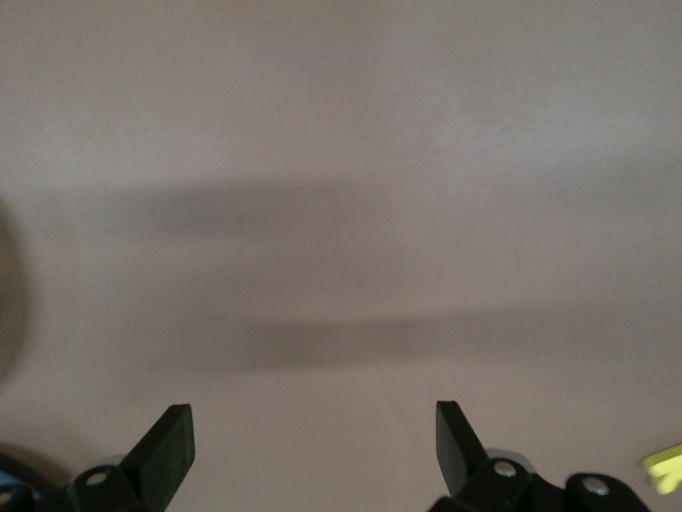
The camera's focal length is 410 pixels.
In the approach direction, what's the distance between the fingertips and the yellow letter at [663, 467]?
Answer: 79 mm
Lining up with the yellow letter at [663, 467] — what's the left/right and up/down move for the gripper?
Answer: 210 mm right / 80 mm down
